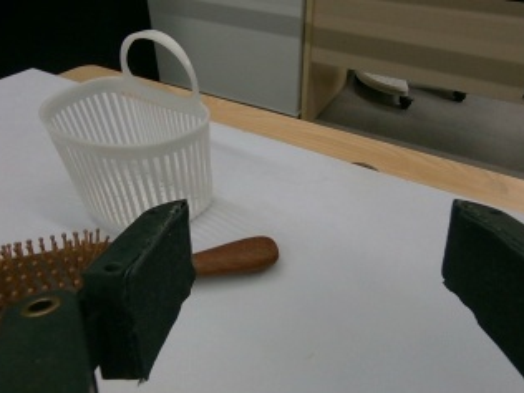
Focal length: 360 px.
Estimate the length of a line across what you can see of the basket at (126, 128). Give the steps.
Real size ≈ 11.8 cm
Opposite edges: (69, 171), (203, 106)
Size in pixels = √((203 - 69)² + (171 - 106)²) = 149 px
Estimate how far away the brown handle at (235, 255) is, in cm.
26.7
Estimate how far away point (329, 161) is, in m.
0.41
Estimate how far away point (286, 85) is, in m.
1.54
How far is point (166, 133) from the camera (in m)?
0.34
